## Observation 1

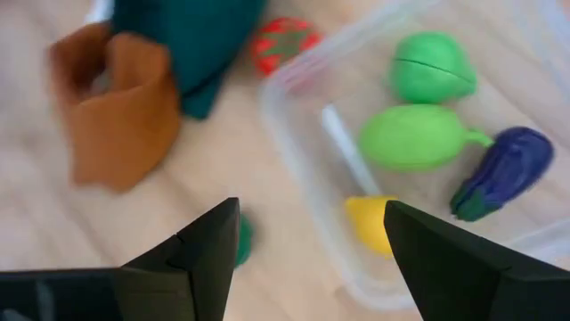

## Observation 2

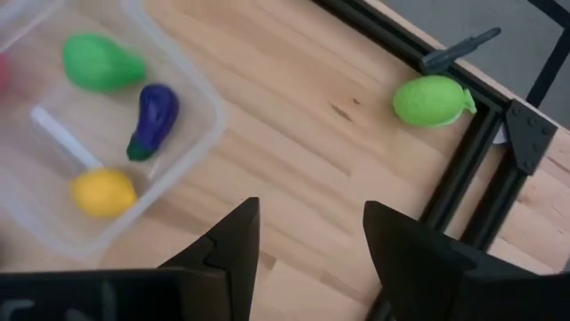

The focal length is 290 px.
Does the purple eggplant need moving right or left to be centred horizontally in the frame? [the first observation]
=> Left
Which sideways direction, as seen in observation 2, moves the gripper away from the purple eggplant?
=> Right
